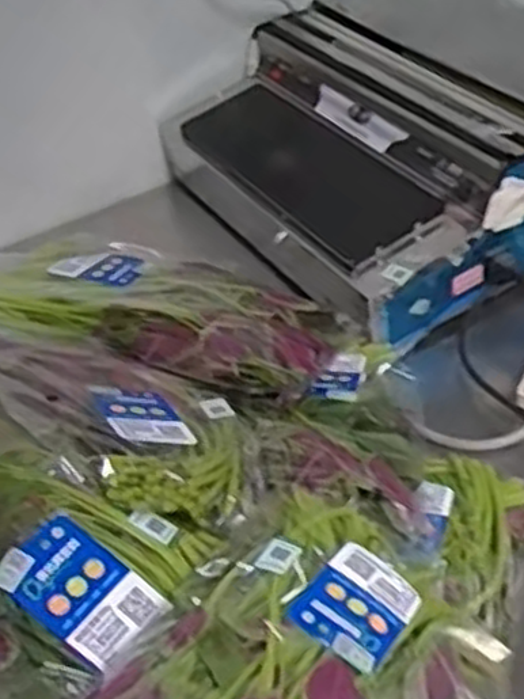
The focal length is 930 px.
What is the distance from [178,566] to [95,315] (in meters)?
0.329

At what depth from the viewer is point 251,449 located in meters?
0.710

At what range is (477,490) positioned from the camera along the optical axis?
2.566 feet

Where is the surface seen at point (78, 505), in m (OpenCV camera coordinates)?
(-0.118, 0.101, 0.598)

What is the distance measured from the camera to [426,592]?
0.620m

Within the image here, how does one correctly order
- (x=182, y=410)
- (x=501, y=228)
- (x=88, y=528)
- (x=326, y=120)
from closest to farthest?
(x=88, y=528)
(x=182, y=410)
(x=501, y=228)
(x=326, y=120)

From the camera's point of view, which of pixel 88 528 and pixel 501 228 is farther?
pixel 501 228

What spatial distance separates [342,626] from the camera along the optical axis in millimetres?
536

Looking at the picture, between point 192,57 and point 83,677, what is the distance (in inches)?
33.99

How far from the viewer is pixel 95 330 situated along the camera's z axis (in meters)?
0.842

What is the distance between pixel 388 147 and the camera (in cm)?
106.5

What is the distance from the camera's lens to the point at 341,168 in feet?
3.387

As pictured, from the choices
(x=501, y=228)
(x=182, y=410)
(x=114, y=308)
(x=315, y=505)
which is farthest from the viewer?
(x=501, y=228)

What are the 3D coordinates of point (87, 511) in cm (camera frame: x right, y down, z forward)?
(-11.2, 10.4, 59.7)

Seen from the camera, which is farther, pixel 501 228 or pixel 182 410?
pixel 501 228

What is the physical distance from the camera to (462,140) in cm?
100.0

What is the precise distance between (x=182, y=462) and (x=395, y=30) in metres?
0.772

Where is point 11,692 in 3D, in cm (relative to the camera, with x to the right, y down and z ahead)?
(-13.7, 18.8, 50.7)

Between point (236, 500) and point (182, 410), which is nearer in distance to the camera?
point (236, 500)

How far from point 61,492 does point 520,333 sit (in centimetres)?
58.0

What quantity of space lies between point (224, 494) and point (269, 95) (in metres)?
0.719

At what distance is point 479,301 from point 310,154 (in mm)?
251

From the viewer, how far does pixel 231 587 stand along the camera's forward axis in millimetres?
564
